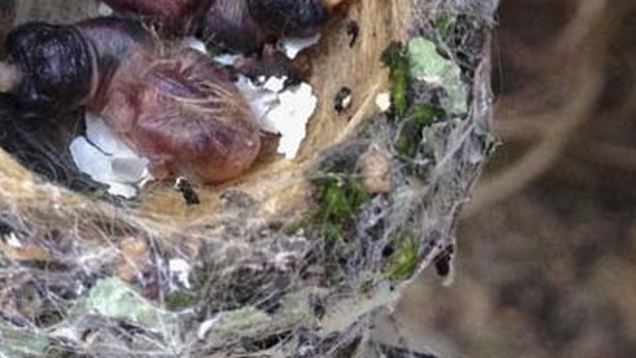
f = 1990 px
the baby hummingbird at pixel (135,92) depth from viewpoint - 13.7 cm
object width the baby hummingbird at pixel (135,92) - 0.7 cm
